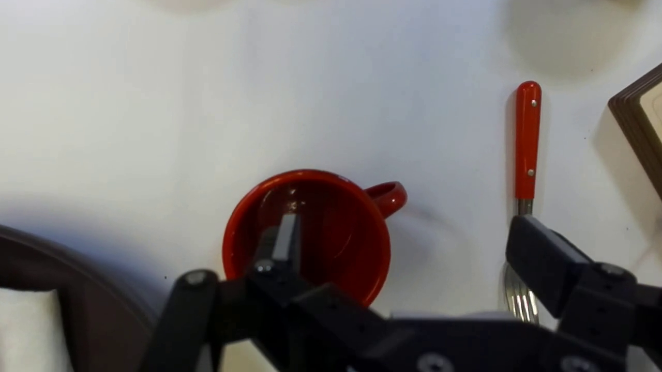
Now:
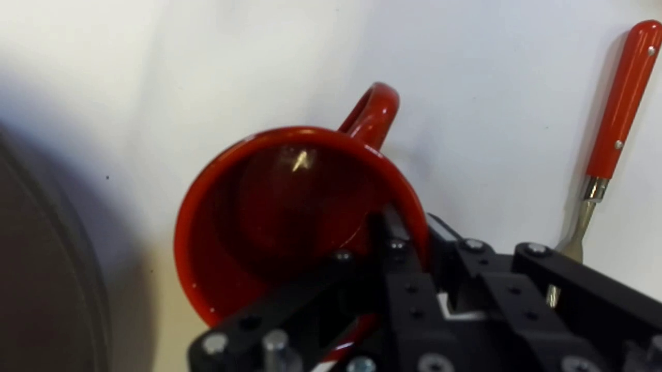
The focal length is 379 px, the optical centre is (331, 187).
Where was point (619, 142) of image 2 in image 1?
[532, 171]
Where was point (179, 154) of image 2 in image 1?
[213, 248]
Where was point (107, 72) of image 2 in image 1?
[152, 203]
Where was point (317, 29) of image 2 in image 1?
[292, 140]
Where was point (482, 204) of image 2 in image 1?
[443, 235]
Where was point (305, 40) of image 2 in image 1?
[285, 150]
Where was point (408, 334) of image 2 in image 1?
on the gripper
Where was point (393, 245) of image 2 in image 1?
on the gripper
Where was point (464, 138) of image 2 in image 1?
[417, 191]
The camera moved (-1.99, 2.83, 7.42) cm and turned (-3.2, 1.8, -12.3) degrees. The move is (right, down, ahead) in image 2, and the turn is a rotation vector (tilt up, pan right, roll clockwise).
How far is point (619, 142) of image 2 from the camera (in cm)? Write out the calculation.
In image 1: (532, 171)
Lens distortion: small
Without the rotation = (532, 171) rotated by (3.2, -1.8, 12.3) degrees = (518, 192)
Parallax in x = 518 - 619 = -101 px
Pixels from centre = 518 - 331 = 187 px
Depth = (focal length * move right - pixels from centre * move ahead) / parallax = (379 * (-1.99) - 187 * 7.42) / (-101) = (-754.21 - 1387.54) / (-101) = -2141.75 / (-101) = 21.2 cm
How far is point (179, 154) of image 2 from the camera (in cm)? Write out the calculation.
In image 1: (213, 248)
Lens distortion: small
Without the rotation = (213, 248) rotated by (3.2, -1.8, 12.3) degrees = (192, 199)
Parallax in y = 199 - 154 = 45 px
Pixels from centre = 199 - 187 = 12 px
Depth = (focal length * move down - pixels from centre * move ahead) / parallax = (379 * 2.83 - 12 * 7.42) / 45 = (1072.57 - 89.04) / 45 = 983.53 / 45 = 21.9 cm
